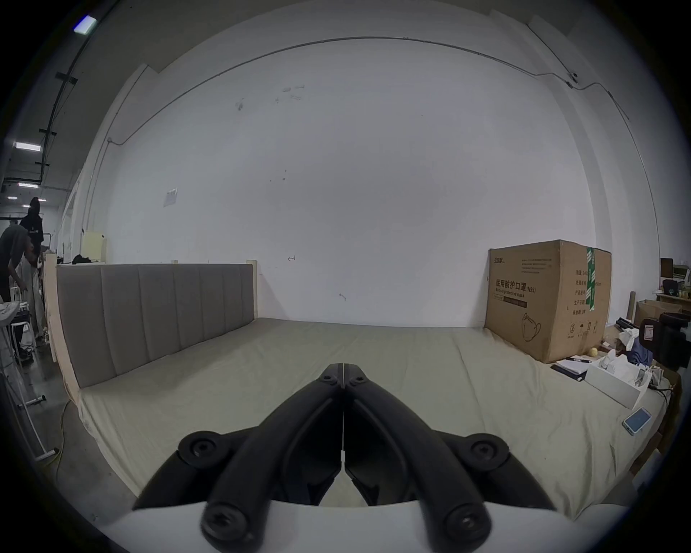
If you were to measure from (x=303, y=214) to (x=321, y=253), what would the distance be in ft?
0.906

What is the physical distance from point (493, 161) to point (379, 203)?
0.921m

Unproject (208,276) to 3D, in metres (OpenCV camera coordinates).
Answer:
(-0.652, -0.003, 0.828)

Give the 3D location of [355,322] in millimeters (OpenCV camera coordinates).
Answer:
(58, 277, 1224)

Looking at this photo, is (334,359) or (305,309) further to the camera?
(305,309)

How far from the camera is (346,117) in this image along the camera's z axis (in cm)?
116.2

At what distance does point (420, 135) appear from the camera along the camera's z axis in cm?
110.5

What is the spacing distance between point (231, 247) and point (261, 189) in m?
0.461

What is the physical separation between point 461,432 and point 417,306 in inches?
35.27

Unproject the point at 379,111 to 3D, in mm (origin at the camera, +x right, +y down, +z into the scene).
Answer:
(236, -1179, 1128)

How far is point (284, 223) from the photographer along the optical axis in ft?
4.117

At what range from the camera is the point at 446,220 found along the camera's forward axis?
1122 millimetres

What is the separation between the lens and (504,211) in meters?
1.057

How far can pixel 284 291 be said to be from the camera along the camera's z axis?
4.182 ft

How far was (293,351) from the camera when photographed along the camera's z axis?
30.63 inches

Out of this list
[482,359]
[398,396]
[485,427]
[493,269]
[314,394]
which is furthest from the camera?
[493,269]

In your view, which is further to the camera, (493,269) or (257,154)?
(257,154)

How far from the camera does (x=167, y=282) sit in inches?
23.11

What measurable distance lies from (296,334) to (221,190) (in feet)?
4.090

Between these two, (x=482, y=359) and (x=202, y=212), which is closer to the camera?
(x=482, y=359)

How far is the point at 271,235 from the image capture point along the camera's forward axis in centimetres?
127.0

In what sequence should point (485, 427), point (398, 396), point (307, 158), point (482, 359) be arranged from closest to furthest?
point (485, 427), point (398, 396), point (482, 359), point (307, 158)

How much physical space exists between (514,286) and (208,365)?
139.2cm
